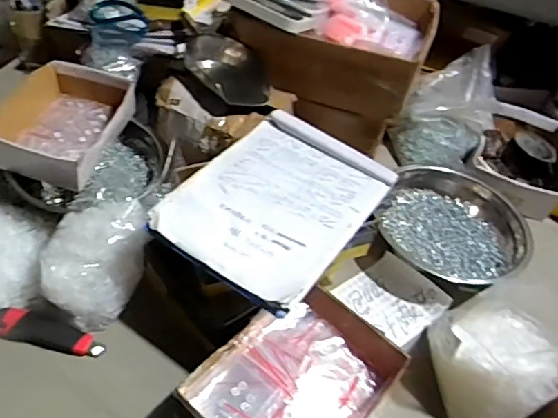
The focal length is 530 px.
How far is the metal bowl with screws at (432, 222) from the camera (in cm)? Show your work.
Edge pixels: (389, 193), (523, 264)
Real span ≈ 24.9 cm
Span in pixels = √((523 − 389)² + (264 − 193)²) = 152 px
Depth = focal length × real span ÷ span in pixels = 530 × 24.9 ÷ 152 = 86.8 cm
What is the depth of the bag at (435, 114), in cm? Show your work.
Edge pixels: (491, 46), (400, 165)
Real span ≈ 29.2 cm
Span in pixels = √((491 − 400)² + (165 − 46)²) = 150 px
Depth = focal length × real span ÷ span in pixels = 530 × 29.2 ÷ 150 = 103.2 cm
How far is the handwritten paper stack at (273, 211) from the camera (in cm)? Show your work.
Edge pixels: (329, 134), (216, 276)
Real span ≈ 24.4 cm
Span in pixels = √((329 − 216)² + (276 − 134)²) = 181 px
Depth = focal length × real span ÷ span in pixels = 530 × 24.4 ÷ 181 = 71.4 cm
